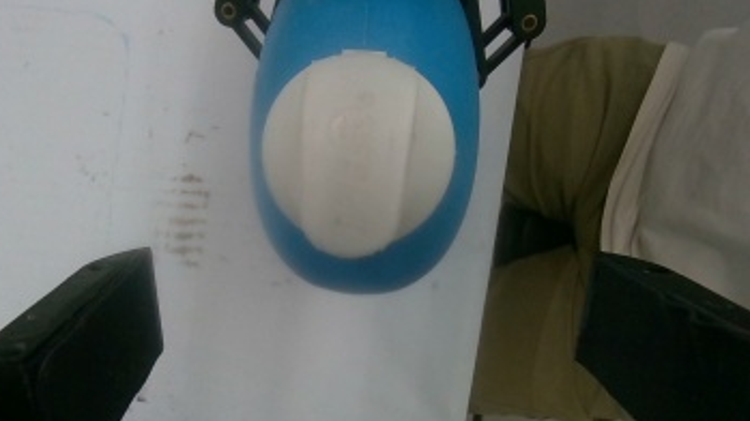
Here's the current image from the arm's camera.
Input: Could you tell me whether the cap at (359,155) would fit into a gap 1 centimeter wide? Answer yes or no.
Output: No
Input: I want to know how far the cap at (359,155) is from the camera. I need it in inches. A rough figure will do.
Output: 3 inches
